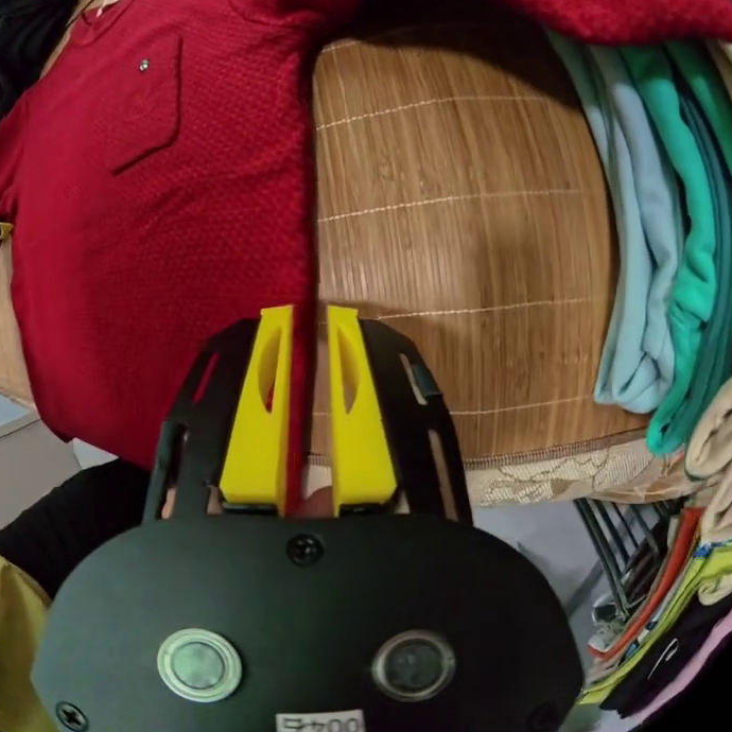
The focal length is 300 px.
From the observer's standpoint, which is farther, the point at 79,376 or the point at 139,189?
the point at 79,376

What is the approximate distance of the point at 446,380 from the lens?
7.67 inches

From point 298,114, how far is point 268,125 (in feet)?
0.08

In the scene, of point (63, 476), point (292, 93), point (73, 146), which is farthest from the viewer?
point (63, 476)

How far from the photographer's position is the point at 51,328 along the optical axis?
0.826 feet

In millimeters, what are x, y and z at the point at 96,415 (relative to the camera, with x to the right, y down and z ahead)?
(-332, 76, 270)

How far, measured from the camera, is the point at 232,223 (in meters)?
0.18

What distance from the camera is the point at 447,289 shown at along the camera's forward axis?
177 millimetres

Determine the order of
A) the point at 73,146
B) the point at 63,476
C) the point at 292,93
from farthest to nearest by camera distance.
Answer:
1. the point at 63,476
2. the point at 73,146
3. the point at 292,93

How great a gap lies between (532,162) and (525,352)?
12.1cm

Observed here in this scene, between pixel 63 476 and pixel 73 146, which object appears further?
pixel 63 476

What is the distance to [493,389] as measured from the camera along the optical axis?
7.54 inches

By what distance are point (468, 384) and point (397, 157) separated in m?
0.15

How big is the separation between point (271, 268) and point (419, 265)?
0.319 ft

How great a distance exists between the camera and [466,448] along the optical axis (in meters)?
0.21

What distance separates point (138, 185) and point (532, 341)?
1.107ft

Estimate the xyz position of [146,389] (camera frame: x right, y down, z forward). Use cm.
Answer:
(-20.9, 3.0, 23.5)

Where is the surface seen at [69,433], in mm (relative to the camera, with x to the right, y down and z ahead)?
(-473, 134, 321)

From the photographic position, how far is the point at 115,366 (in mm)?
237

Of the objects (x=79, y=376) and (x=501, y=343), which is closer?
(x=501, y=343)

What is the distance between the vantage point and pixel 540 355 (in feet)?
0.59

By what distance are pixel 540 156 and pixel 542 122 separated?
0.03 metres

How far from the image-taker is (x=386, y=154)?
0.515 ft
